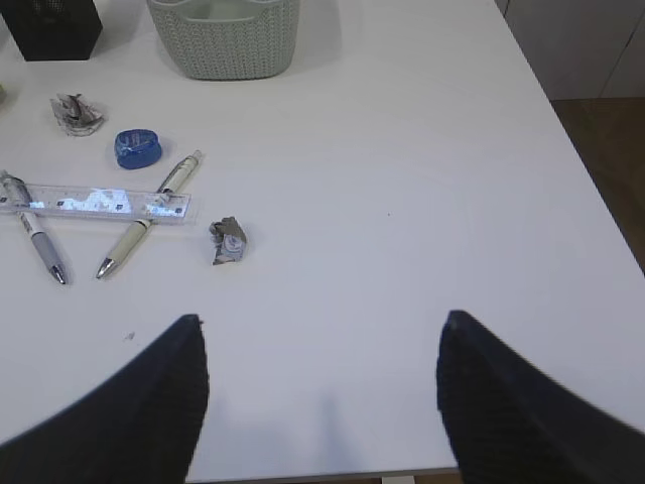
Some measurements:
### I want to add a text label beside the blue sharpener on its side away from the gripper. Should it go to the right or left of the blue sharpener?
Left.

### Compared with the left side of the image, does the right side show more or less of the basket at (x=218, y=39)?
Less.

### To centre the blue sharpener in the next shot, should the wrist yaw left or right?
Left.

### Which side edge of the image, left or right, would the basket at (x=218, y=39) reach if pushed sideways along the longest route out?
Right.

